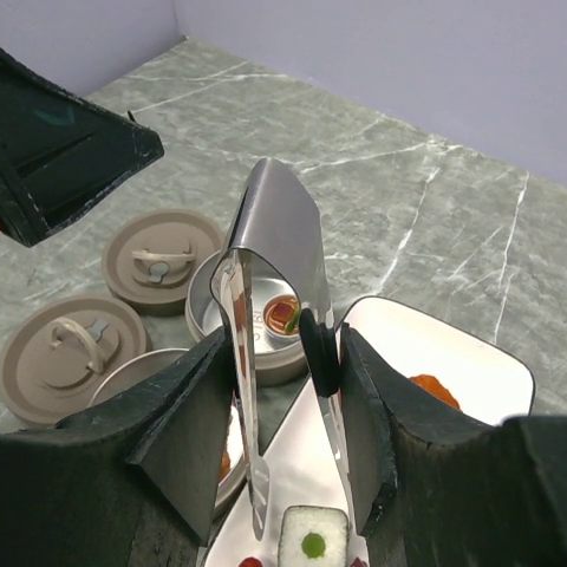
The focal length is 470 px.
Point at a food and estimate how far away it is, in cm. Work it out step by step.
Position in the image: (314, 532)
Edge pixels: (280, 536), (347, 536)
Size in pixels = 347 − 280 = 67 px
True size ≈ 4.1 cm
Depth = focal length × true size / size in pixels = 470 × 4.1 / 67 = 28.8 cm
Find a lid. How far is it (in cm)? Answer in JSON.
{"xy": [152, 256], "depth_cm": 40.1}
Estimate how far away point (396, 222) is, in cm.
48.7
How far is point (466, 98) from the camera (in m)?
0.539
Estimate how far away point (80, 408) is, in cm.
34.6
